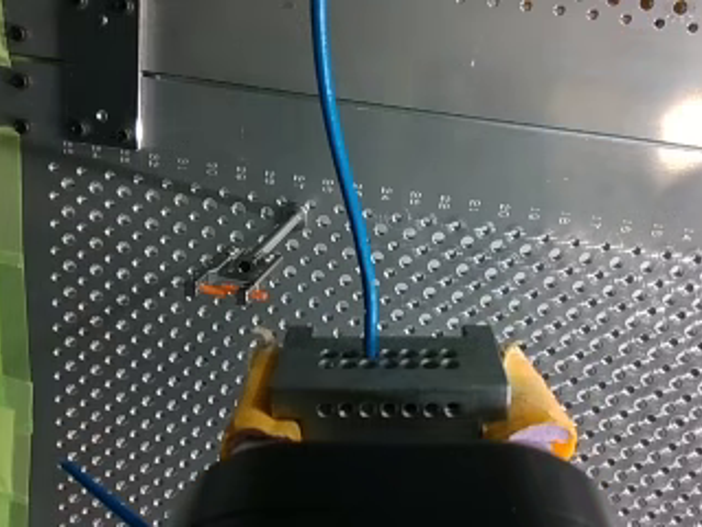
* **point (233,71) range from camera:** 43.5 cm.
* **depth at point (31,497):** 55.2 cm.
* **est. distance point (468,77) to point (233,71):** 15.1 cm.
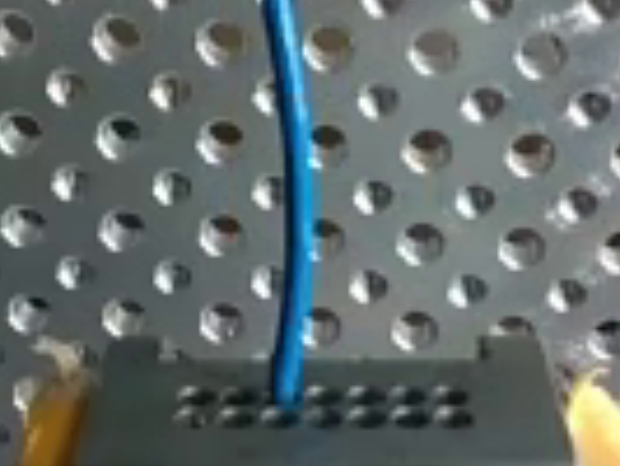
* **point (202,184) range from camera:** 27.7 cm.
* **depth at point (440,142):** 27.7 cm.
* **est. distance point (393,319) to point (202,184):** 4.8 cm.
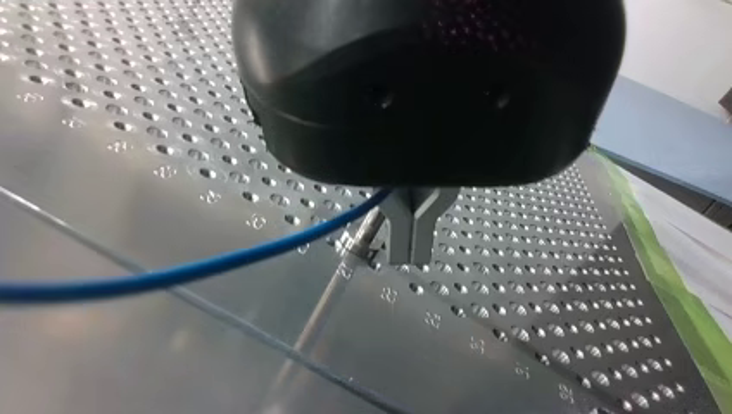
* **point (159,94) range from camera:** 25.9 cm.
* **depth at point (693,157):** 90.5 cm.
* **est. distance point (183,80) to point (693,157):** 90.1 cm.
